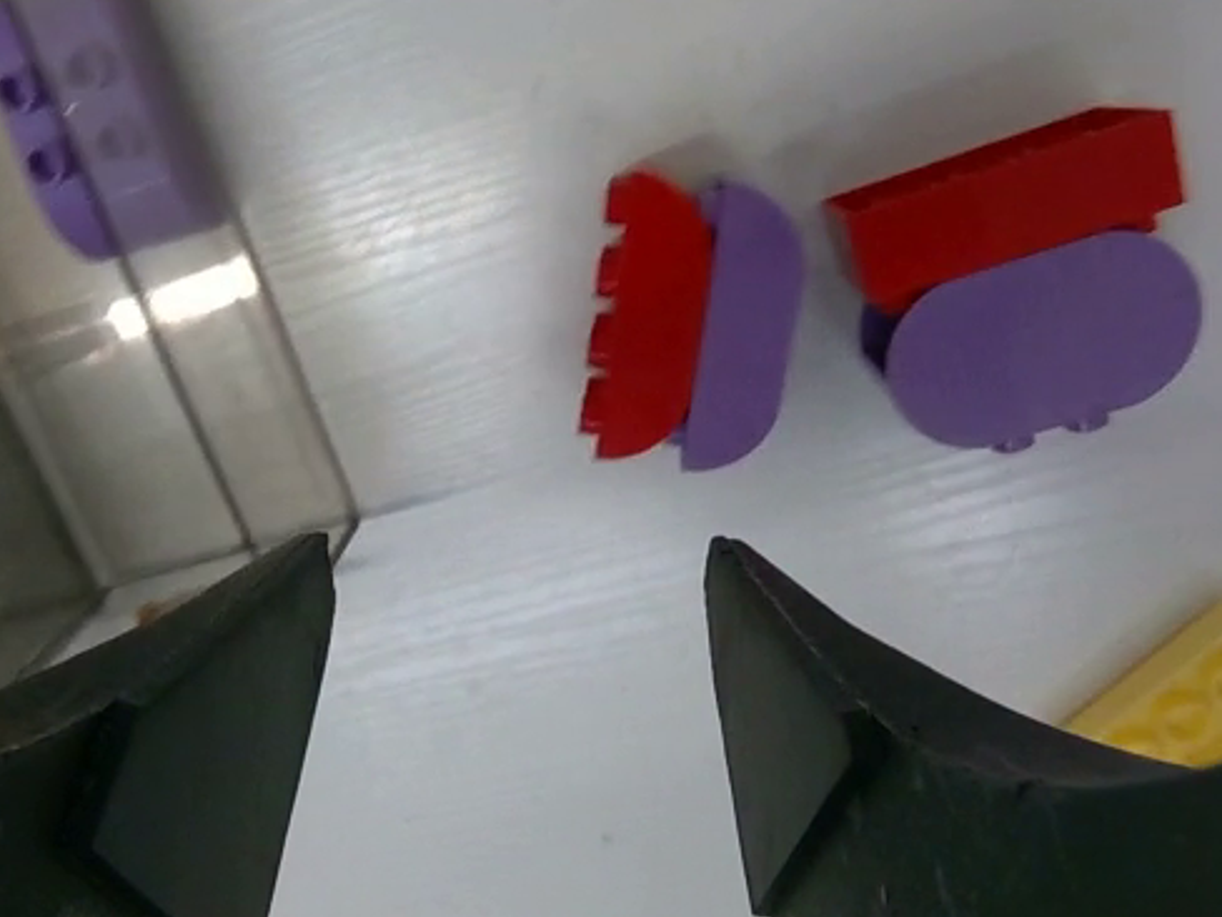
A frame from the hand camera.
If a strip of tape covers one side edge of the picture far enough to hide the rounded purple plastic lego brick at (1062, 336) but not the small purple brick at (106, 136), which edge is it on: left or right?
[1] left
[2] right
[2]
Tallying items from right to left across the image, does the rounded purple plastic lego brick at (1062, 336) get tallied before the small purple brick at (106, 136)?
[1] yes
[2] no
[1]
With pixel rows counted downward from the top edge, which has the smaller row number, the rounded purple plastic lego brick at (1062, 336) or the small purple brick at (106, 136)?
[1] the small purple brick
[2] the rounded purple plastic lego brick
[1]
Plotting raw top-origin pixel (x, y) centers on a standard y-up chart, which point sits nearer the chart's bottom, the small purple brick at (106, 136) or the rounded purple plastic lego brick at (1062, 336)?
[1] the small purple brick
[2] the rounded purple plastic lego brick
[1]
